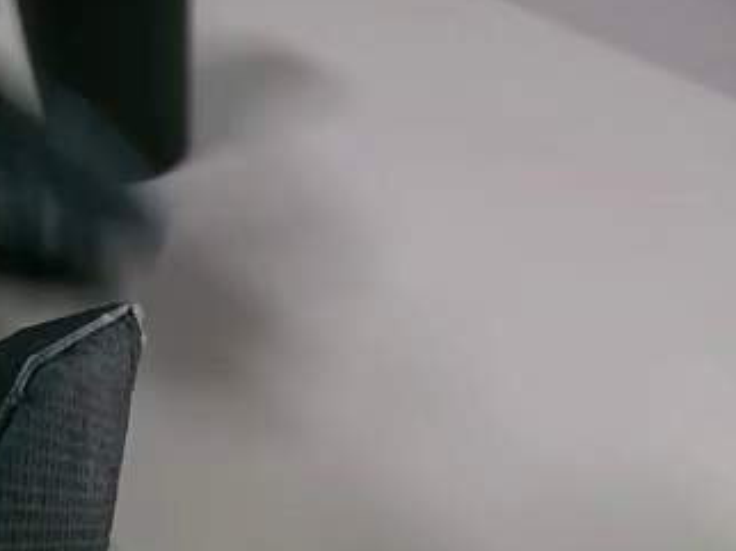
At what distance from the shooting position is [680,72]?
1.615ft

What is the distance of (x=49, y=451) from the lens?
0.243 feet

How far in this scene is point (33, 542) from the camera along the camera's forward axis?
0.230ft

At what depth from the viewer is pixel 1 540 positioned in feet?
0.21
